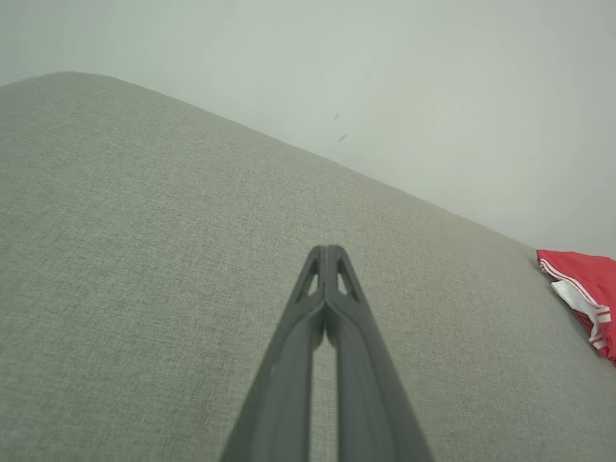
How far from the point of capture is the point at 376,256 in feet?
1.091

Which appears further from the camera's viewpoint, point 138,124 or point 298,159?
point 298,159

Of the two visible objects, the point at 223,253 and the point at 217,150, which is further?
the point at 217,150

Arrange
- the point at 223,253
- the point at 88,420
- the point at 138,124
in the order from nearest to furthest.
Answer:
the point at 88,420 → the point at 223,253 → the point at 138,124

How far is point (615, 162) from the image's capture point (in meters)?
0.638

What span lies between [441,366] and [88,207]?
315mm

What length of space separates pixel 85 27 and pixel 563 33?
31.20 inches

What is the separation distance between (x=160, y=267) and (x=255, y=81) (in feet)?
1.384

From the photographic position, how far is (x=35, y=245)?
0.677ft

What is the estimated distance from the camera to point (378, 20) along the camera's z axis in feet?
1.574

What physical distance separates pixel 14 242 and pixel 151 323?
0.104 metres

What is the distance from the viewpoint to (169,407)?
179mm

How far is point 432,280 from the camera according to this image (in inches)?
13.37

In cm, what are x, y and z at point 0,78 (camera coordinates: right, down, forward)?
(-53.0, -26.3, 52.0)

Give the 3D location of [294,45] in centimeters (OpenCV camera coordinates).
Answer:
(-2.1, -30.7, 50.4)

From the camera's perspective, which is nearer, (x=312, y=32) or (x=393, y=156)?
(x=312, y=32)

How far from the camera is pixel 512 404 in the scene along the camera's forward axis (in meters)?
0.265

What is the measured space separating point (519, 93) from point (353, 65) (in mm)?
321

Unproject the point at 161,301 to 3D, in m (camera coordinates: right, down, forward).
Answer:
(-0.098, 0.048, 0.214)

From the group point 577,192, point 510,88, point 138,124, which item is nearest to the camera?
point 138,124

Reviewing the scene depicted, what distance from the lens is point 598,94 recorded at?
1.794 feet

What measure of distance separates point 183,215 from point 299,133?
37.8 centimetres

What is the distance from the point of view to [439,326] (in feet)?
0.961
